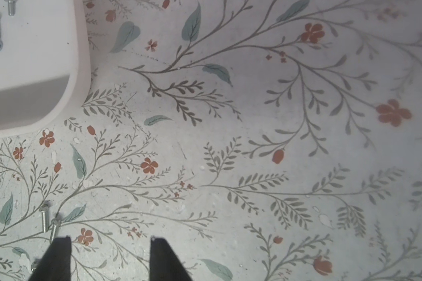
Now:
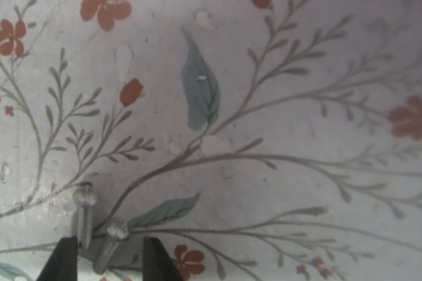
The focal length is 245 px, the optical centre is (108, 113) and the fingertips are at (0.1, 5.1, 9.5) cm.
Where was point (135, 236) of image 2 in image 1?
[65, 226]
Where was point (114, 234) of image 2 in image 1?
[56, 226]
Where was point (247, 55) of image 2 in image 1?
[91, 150]
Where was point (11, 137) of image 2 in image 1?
[18, 189]
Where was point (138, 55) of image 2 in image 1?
[58, 154]
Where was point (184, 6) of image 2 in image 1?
[70, 137]
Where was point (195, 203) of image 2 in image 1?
[85, 208]
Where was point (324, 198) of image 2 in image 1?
[129, 200]
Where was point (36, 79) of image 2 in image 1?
[26, 166]
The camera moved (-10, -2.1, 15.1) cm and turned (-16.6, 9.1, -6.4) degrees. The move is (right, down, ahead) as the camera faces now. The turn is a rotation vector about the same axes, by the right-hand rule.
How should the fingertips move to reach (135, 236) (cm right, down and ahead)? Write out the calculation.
Match in image 1: (65, 226)
Lens distortion: small
Without the rotation = (65, 226) rotated by (16.6, -9.1, 6.4) degrees = (20, 144)
Shift in x = 20 - 135 = -115 px
Pixels from centre = 20 - 108 = -88 px
Depth = (focal length · move right - pixels from centre · move ahead) / shift = (245 · (-10) - (-88) · 15.1) / (-115) = (-2450 - (-1328.8)) / (-115) = -1121.2 / (-115) = 9.7 cm
Right of the camera ≈ 1.1 cm
Down from the camera ≈ 4.6 cm
From the fingertips = (right, down, depth) - fingertips = (1.1, 4.6, 9.7) - (0.1, 5.1, 9.5) = (1.0, -0.5, 0.2) cm
Is that point where the fingertips would close? yes
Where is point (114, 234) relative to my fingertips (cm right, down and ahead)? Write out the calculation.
Match in image 1: (56, 226)
Lens distortion: small
Without the rotation = (56, 226) rotated by (16.6, -9.1, 6.4) degrees = (11, 143)
Shift in x = 11 - 114 = -103 px
Pixels from centre = 11 - 108 = -97 px
Depth = (focal length · move right - pixels from centre · move ahead) / shift = (245 · (-10) - (-97) · 15.1) / (-103) = (-2450 - (-1464.7)) / (-103) = -985.3 / (-103) = 9.6 cm
Right of the camera ≈ 0.2 cm
Down from the camera ≈ 4.4 cm
From the fingertips = (right, down, depth) - fingertips = (0.2, 4.4, 9.6) - (0.1, 5.1, 9.5) = (0.1, -0.7, 0.1) cm
Is that point where the fingertips would close? yes
